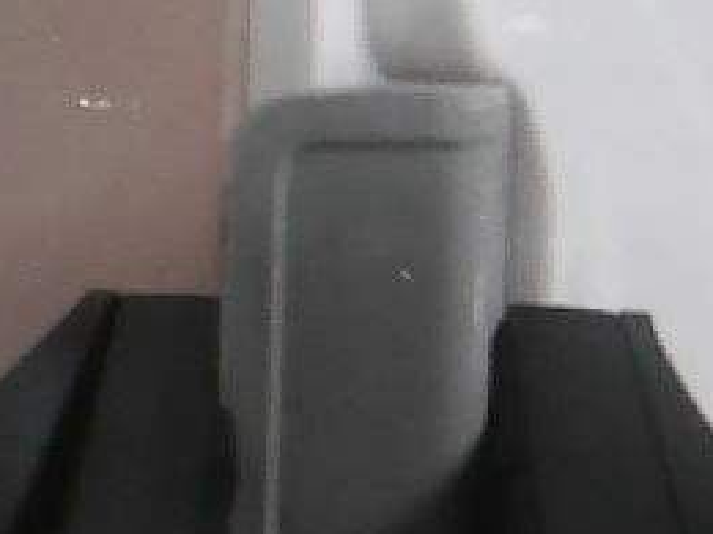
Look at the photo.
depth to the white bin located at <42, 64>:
15.6 cm
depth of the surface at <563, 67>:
13.4 cm
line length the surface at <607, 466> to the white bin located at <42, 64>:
9.1 cm
